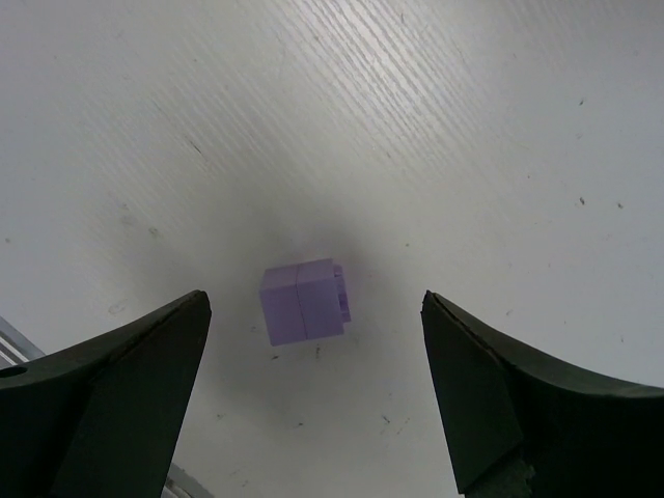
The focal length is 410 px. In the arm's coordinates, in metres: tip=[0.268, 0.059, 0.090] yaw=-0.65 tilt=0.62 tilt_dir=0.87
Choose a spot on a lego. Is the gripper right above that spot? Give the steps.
Lego: at (303, 296)
Going straight down, the gripper lands at: (316, 247)
Error right in the image ≈ -0.006 m
Error up in the image ≈ -0.017 m
Image right, in the arm's axes = (cos(yaw), sin(yaw)) = (cos(-0.65), sin(-0.65)) = (0.796, -0.605)
Image up, in the arm's axes = (-sin(yaw), cos(yaw)) = (0.605, 0.796)
Move = error right × image right + error up × image up = -0.006 × (0.796, -0.605) + (-0.017) × (0.605, 0.796) = (-0.015, -0.010) m
New position = tip + move = (0.268, 0.059) + (-0.015, -0.010) = (0.253, 0.049) m
Length of the move = √((-0.015)² + (-0.010)²) = 0.018 m
Lined up (within 0.02 m)? 0.018 < 0.02, so yes
